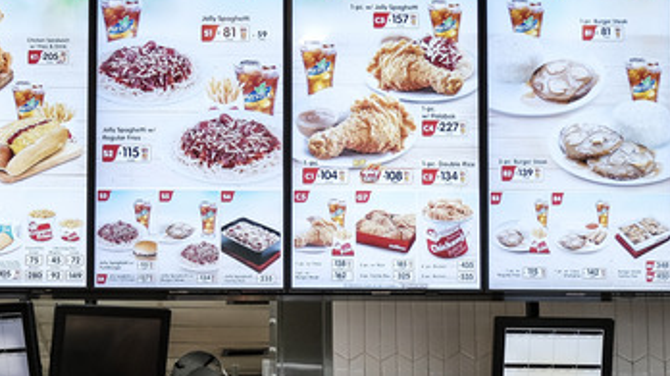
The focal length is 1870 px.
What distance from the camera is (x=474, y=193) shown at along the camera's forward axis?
27.6ft

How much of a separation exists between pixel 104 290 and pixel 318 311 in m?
1.05

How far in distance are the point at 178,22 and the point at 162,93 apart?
341mm

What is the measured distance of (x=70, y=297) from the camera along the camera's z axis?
27.2 ft

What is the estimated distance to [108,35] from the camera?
8373mm

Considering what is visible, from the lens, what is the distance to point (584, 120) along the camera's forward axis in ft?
27.9

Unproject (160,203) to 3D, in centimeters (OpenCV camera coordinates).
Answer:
(-77, 7, 827)

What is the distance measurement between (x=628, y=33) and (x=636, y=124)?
1.37 feet

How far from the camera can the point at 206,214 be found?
8.28 m

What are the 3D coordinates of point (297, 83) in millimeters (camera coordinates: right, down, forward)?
(-169, -468, 8415)

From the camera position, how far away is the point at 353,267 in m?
8.29

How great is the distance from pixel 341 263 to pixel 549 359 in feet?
3.38

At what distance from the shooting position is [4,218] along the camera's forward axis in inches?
323

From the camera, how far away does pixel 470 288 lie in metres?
8.34

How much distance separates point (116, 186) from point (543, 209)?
1.91 m

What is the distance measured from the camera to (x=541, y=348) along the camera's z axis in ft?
27.6

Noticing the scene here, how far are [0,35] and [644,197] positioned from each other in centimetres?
297

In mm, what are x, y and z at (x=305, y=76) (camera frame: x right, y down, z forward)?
(-135, -503, 8426)
